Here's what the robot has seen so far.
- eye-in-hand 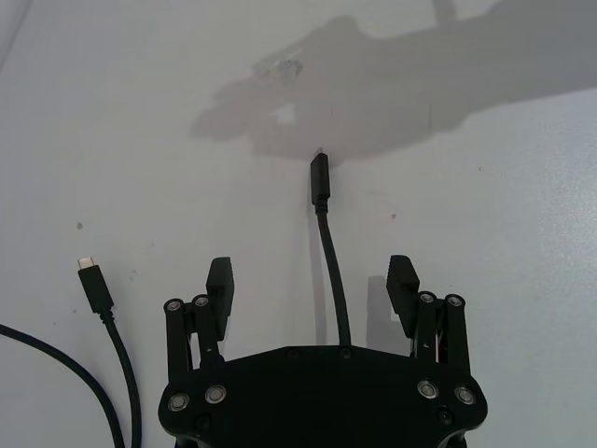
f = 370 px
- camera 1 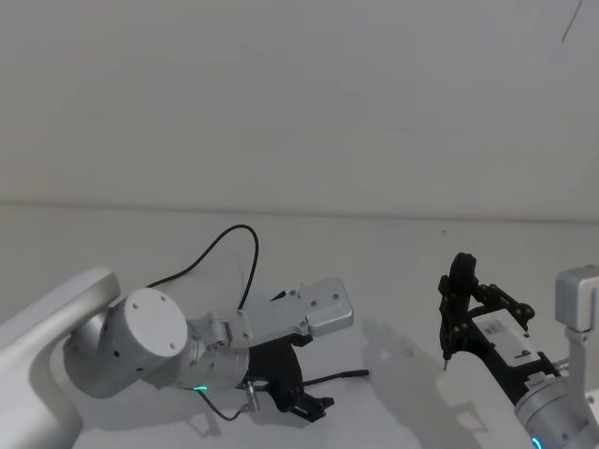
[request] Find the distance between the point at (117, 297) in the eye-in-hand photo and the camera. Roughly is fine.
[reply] ~275 mm.
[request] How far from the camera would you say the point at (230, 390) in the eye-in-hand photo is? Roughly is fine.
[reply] ~102 mm.
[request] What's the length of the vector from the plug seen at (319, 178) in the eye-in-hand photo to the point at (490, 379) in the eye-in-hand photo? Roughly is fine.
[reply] ~138 mm.
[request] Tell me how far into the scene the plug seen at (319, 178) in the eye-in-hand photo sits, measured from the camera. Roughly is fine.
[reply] ~220 mm.
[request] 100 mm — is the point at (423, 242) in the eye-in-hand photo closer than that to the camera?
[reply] No.
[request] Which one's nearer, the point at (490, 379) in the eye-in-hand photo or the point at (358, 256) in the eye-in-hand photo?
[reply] The point at (490, 379) in the eye-in-hand photo.
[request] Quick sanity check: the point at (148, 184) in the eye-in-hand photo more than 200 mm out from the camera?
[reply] Yes.
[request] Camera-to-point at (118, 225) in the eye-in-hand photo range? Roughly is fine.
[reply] ~292 mm.
